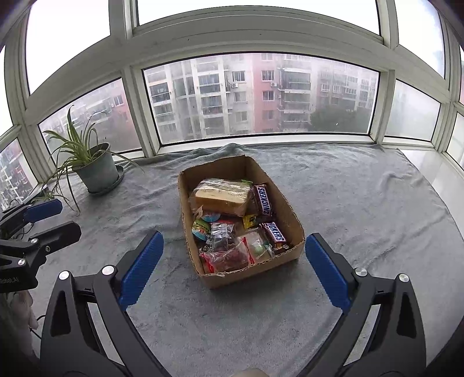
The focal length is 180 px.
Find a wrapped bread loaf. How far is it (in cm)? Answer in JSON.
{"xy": [222, 197], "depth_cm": 33.0}
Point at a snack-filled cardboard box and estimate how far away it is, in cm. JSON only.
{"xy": [290, 209], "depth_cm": 28.3}
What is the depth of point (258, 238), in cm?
29.8
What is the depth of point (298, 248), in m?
0.232
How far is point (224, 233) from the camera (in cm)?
28.3
